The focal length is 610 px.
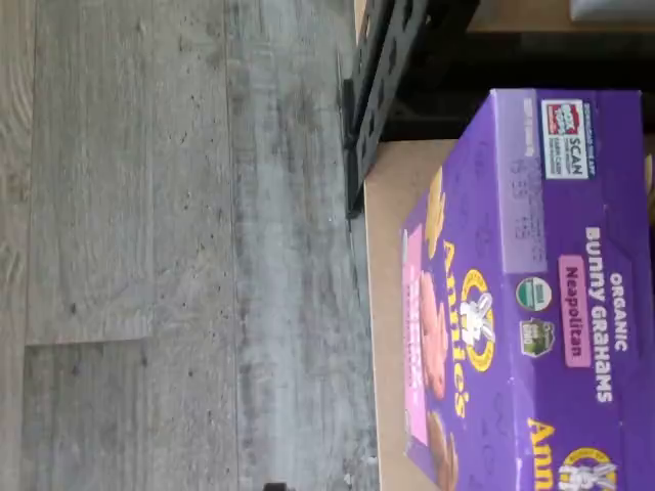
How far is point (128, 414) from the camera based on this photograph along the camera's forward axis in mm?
422

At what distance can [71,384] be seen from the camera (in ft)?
1.39

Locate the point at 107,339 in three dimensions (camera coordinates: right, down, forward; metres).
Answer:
(-0.159, 0.057, 0.431)

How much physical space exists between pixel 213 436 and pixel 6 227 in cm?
20.8

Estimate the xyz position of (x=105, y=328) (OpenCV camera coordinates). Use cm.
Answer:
(-16.0, 5.0, 43.2)

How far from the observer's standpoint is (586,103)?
189 millimetres

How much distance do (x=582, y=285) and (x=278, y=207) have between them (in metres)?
0.31

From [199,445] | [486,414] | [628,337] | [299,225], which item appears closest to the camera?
[628,337]

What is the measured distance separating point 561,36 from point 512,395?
0.25 metres

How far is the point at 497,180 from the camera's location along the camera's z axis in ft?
0.61

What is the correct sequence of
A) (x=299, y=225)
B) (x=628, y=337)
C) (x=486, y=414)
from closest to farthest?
(x=628, y=337) → (x=486, y=414) → (x=299, y=225)

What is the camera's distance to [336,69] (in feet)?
1.60

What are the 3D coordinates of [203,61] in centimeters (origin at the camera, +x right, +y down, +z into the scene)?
(-10.3, -15.0, 47.8)

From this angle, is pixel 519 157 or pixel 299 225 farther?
pixel 299 225

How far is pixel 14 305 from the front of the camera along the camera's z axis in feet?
1.41

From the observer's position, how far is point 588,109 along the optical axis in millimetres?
189

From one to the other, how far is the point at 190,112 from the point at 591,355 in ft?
1.22

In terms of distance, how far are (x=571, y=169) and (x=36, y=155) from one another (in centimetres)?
39.6

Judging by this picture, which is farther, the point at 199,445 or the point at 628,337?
the point at 199,445

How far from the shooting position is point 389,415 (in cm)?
36.8

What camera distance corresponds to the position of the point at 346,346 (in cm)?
44.5

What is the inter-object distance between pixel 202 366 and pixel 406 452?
0.522ft

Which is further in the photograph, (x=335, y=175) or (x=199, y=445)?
(x=335, y=175)
